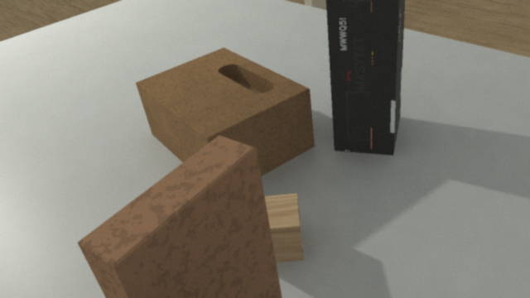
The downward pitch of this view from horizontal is 35 degrees.
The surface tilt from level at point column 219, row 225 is 90 degrees.
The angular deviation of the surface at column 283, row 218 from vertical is 90 degrees.
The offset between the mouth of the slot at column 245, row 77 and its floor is 0.6 inches.
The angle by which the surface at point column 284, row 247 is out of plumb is 0 degrees.
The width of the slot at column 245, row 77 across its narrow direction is 0.8 inches.
